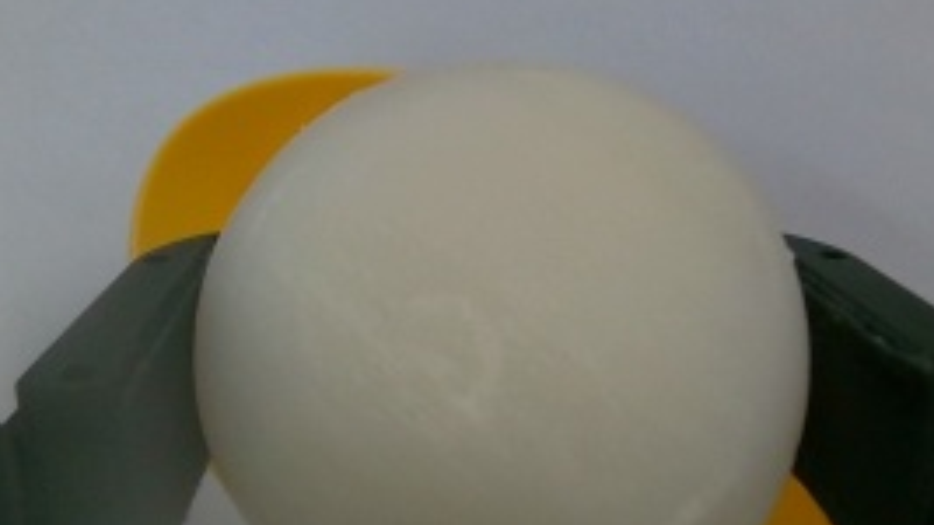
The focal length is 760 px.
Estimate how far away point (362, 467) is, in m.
0.068
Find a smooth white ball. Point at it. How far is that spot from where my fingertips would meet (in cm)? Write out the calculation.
Where the fingertips would meet: pixel (478, 278), depth ≈ 11.2 cm
Smooth white ball: pixel (505, 323), depth ≈ 6.9 cm
Ahead = object depth - fingertip depth = 6.9 - 11.2 = -4.3 cm
Right of the fingertips ≈ -0.1 cm
Down from the fingertips ≈ 0.2 cm
Distance = √(ahead² + right² + down²) = √((-4.3)² + (-0.1)² + 0.2²) = 4.3 cm
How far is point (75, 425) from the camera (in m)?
0.066
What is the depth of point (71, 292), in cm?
17.9
